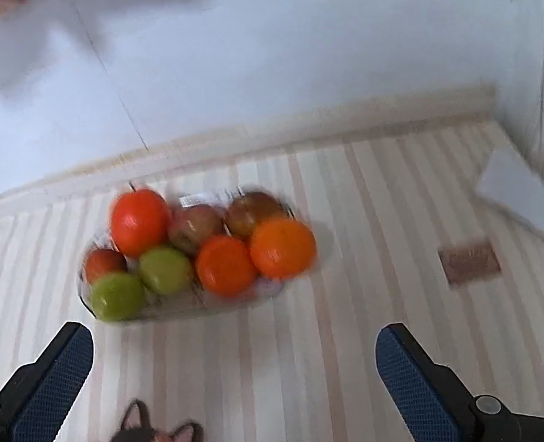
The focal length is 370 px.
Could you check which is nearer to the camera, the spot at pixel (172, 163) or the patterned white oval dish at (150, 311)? Should be the patterned white oval dish at (150, 311).
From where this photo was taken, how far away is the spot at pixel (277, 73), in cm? 44.9 cm.
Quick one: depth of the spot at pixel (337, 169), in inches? Maybe 19.7 in.
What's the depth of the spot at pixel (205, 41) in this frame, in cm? 39.5 cm from the camera.
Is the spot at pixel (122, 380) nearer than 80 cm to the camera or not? yes
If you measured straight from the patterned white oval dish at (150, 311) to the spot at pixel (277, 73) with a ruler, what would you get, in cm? Approximately 33.1 cm.
